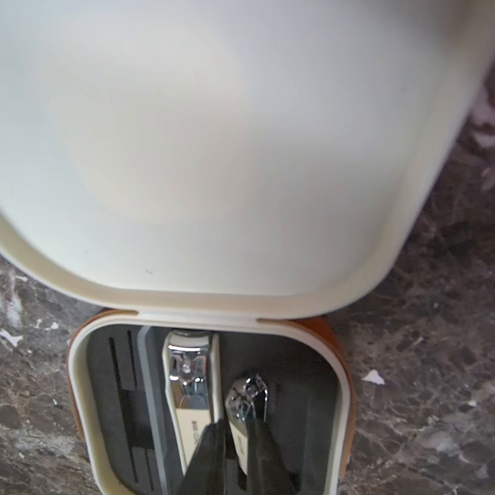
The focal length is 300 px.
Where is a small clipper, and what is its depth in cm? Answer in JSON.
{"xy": [190, 349], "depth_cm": 10.6}
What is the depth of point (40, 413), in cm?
15.6
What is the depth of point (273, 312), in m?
0.095
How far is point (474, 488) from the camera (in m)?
0.131
